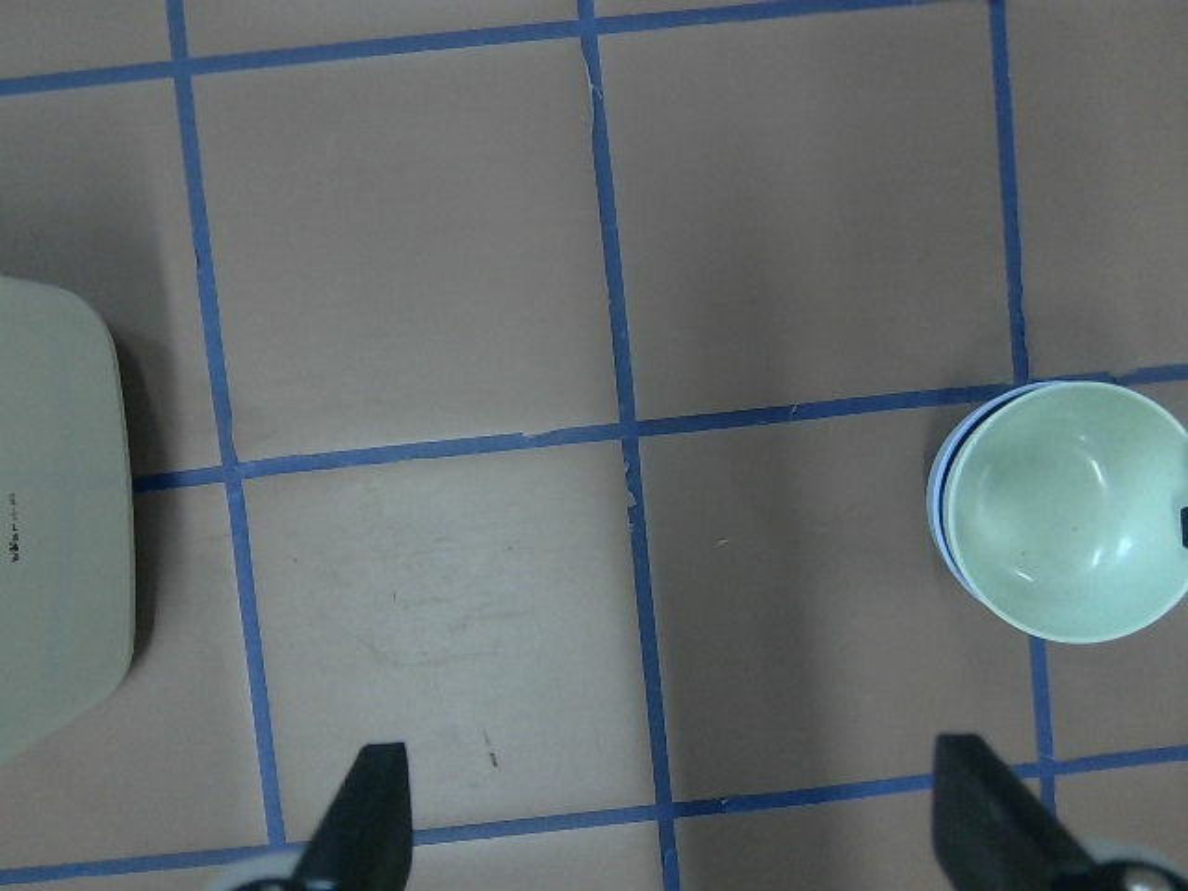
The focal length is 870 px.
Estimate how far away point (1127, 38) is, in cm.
50.0
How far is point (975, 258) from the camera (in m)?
0.516
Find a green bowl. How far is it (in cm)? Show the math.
Pixel: (1066, 490)
Opposite edges: (1065, 383), (1065, 641)
Size in the image = 641 - 383 = 258 px
True size ≈ 14.6 cm
Distance from the camera = focal length * true size / size in the image = 870 * 14.6 / 258 = 49.2 cm
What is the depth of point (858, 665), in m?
0.544
